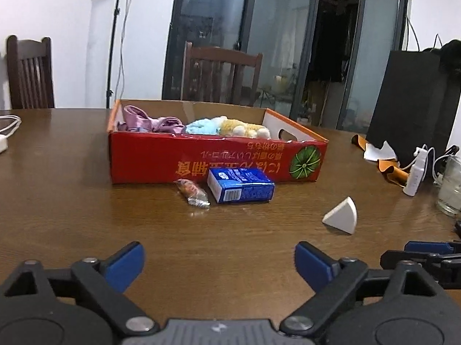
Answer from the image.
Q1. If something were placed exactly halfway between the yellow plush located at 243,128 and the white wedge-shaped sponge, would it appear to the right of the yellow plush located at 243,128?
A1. yes

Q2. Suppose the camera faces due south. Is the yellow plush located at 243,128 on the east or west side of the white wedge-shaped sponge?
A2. east

